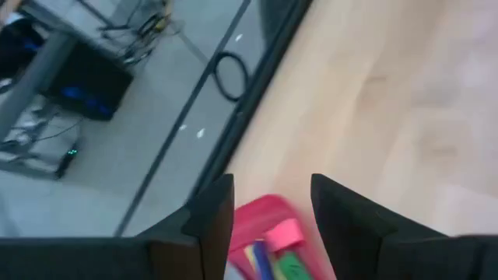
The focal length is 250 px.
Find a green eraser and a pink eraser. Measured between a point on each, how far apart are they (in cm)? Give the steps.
Green eraser: pixel (291, 265), depth ≈ 22.5 cm
Pink eraser: pixel (284, 236), depth ≈ 22.7 cm
Offset in the image plane ≈ 2.6 cm
Depth offset = 22.7 - 22.5 = 0.2 cm
Total distance = sqrt(offset in the image plane^2 + depth offset^2) = sqrt(2.6^2 + 0.2^2) = 2.6 cm
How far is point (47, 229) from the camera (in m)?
1.95
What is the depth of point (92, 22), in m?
2.69
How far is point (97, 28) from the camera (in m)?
2.67
